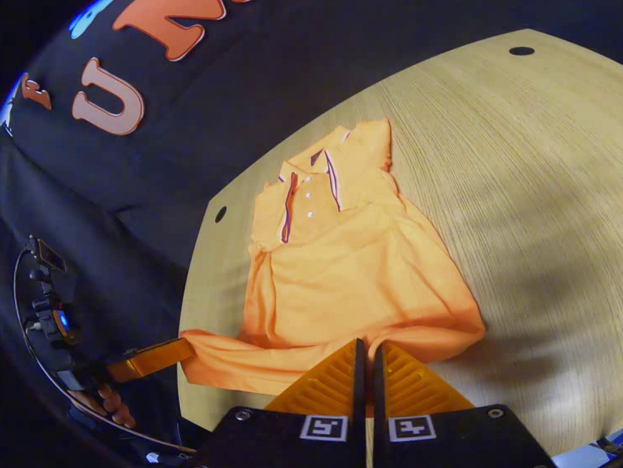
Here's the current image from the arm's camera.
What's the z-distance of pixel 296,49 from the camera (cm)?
41.7
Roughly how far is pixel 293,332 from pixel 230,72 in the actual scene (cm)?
56.5
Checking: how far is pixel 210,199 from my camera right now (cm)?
87.8
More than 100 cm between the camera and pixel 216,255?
no
